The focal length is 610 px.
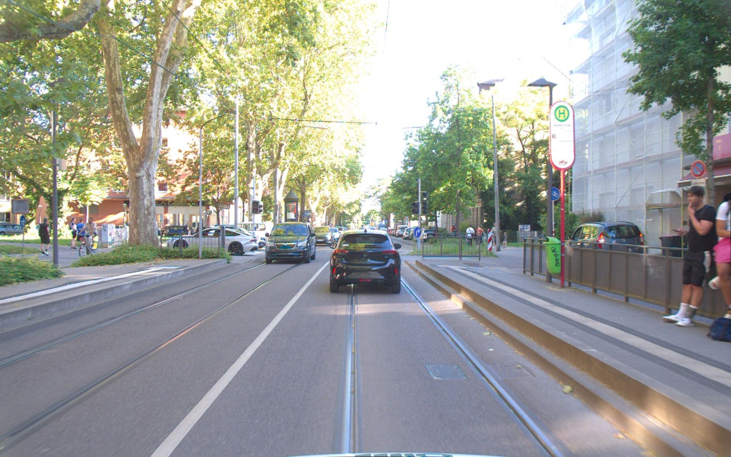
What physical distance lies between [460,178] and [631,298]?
1473 inches

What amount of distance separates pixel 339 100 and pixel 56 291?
37.9 m

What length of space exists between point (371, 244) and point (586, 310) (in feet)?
19.6

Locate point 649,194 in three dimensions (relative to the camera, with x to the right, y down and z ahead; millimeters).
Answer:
(13262, -1356, 29283)

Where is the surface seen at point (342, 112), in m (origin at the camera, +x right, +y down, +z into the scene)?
(-2.33, -8.53, 49.20)

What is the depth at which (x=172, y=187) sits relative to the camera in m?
67.0

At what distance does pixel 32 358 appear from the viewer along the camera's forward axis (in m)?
7.27

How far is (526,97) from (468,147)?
12311mm

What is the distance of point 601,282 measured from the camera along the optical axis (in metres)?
11.9

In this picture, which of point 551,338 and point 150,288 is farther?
point 150,288

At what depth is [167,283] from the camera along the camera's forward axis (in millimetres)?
15075

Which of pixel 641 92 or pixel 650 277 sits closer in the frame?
pixel 650 277

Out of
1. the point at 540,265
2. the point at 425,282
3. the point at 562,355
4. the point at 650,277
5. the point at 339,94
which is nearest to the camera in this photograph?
the point at 562,355

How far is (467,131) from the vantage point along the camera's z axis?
49.1 m

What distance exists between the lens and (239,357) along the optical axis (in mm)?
7125

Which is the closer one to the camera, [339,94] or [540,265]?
[540,265]

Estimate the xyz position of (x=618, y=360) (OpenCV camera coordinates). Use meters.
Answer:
(2.23, 1.17, 5.55)

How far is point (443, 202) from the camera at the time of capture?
51.9m

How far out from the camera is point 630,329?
7299mm

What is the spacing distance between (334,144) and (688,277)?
37838 millimetres

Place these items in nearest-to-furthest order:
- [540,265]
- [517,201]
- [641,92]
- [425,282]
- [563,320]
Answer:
[563,320]
[540,265]
[425,282]
[641,92]
[517,201]

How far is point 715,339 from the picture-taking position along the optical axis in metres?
6.88

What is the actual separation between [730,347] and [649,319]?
1.89 m
